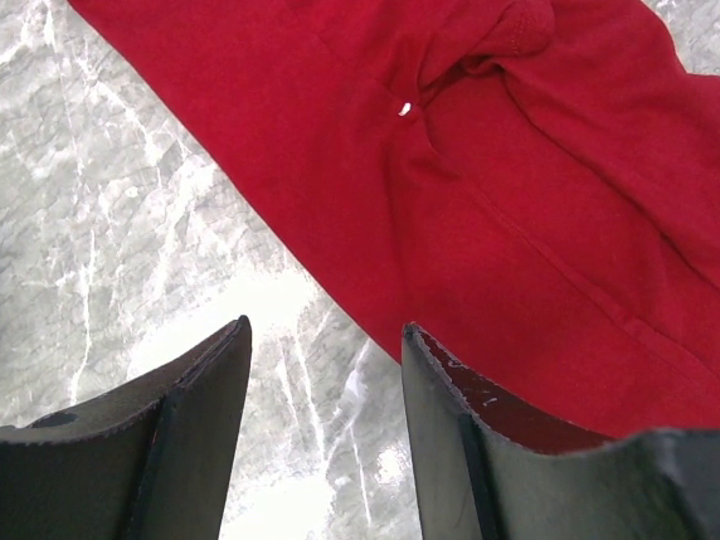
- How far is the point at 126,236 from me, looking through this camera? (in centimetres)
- 29.6 cm
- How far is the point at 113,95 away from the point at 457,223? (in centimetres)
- 22.7 cm
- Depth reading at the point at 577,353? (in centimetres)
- 28.7 cm
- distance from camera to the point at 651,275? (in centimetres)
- 29.0 cm
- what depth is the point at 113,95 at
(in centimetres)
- 30.3 cm
